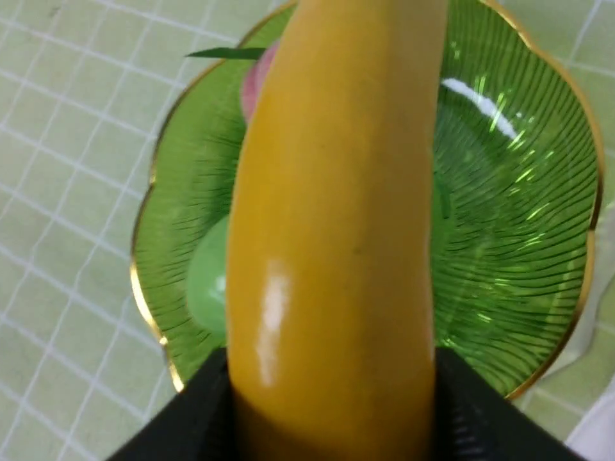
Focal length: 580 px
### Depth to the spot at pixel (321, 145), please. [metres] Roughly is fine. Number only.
0.09

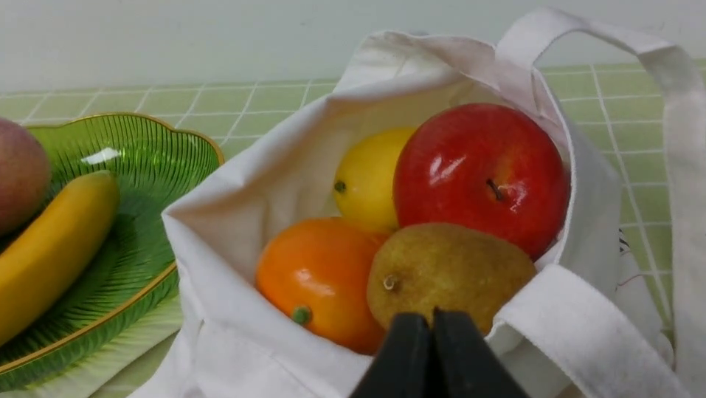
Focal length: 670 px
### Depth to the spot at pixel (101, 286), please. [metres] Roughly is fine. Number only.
0.39

